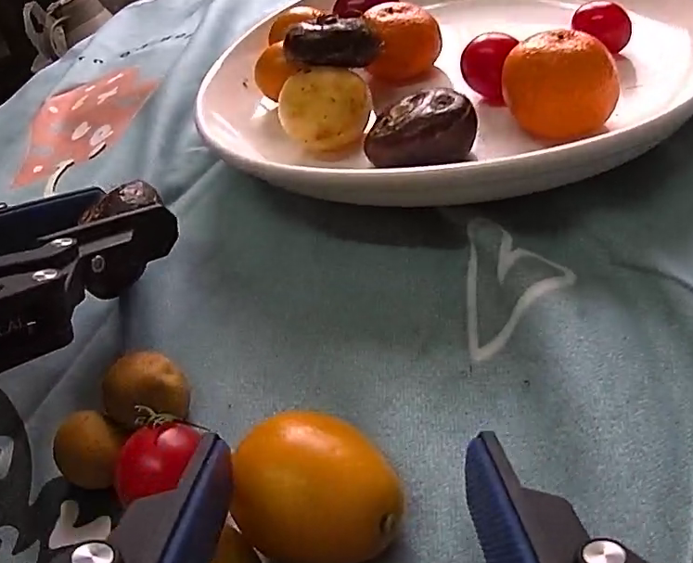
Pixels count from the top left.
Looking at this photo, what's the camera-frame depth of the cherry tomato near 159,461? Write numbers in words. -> Fourteen centimetres.
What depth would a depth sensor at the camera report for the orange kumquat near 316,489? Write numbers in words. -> Eleven centimetres.
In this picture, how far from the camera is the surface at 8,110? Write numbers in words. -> Forty-five centimetres.
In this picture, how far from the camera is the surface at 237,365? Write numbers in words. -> Eighteen centimetres.
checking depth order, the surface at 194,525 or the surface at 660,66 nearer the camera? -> The surface at 194,525.
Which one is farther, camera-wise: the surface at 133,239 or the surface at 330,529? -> The surface at 133,239.
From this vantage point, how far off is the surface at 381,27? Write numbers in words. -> Twenty-five centimetres.
